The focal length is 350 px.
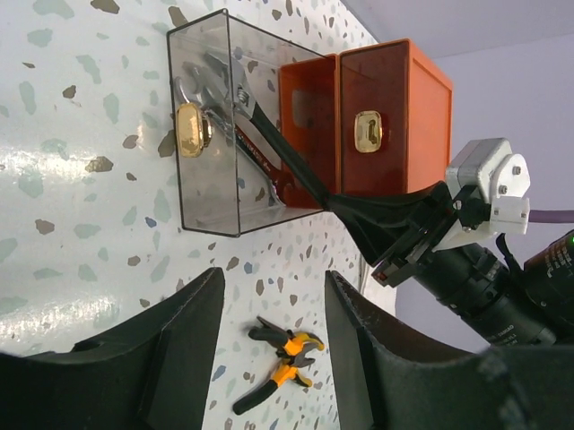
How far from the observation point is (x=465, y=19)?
62.0cm

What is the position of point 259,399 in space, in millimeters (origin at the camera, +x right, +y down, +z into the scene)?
(-37, 202, 386)

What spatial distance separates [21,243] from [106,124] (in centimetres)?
9.2

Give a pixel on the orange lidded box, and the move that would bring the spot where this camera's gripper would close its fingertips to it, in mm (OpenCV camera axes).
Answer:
(395,107), offset (105, -128, 181)

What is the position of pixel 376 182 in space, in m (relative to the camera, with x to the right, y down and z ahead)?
(0.084, -0.036, 0.350)

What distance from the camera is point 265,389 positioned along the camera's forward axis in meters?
0.397

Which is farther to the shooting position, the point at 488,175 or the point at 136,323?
the point at 488,175

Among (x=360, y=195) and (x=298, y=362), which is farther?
(x=298, y=362)

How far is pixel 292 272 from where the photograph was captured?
0.452 metres

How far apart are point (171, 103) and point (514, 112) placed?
721 millimetres

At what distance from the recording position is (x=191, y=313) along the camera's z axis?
95 millimetres

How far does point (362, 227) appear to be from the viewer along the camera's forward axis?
333mm

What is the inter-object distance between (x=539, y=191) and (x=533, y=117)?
0.491 ft

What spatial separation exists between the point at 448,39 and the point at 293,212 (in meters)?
0.586

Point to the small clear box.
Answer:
(211, 193)

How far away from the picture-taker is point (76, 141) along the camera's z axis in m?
0.222

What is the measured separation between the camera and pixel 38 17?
20.0 centimetres

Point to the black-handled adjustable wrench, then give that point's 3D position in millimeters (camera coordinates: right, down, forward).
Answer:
[269, 134], at (-21, -76, 322)

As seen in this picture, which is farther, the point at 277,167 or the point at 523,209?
the point at 277,167

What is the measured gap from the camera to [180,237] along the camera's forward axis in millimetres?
296
